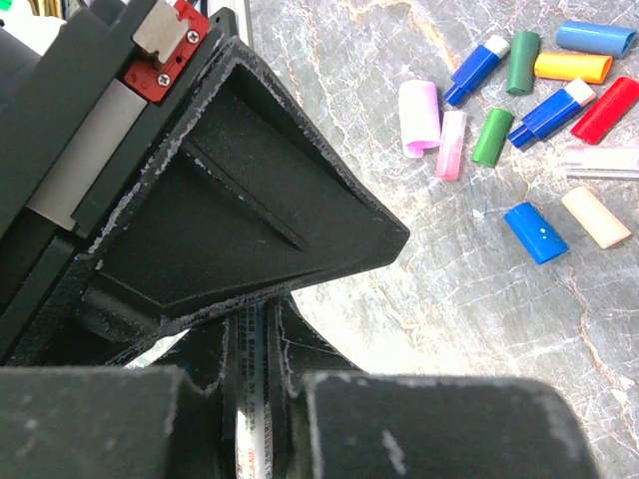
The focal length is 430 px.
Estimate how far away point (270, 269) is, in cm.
11.2
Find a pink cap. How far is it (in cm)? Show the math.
Pixel: (417, 92)
Edges: (416, 79), (422, 155)
Size in pixels = sqrt((422 - 416)^2 + (155 - 79)^2) = 76 px
Physical size: about 4.6 cm
Distance from the camera = focal length * physical size / size in pixels = 430 * 4.6 / 76 = 26.0 cm
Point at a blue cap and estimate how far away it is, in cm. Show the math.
Pixel: (538, 237)
Edges: (516, 206), (554, 257)
Size in pixels = sqrt((554 - 516)^2 + (257 - 206)^2) = 64 px
Physical size: about 3.1 cm
Distance from the camera = focal length * physical size / size in pixels = 430 * 3.1 / 64 = 20.8 cm
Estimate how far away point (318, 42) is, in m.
0.336
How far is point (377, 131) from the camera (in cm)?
29.8
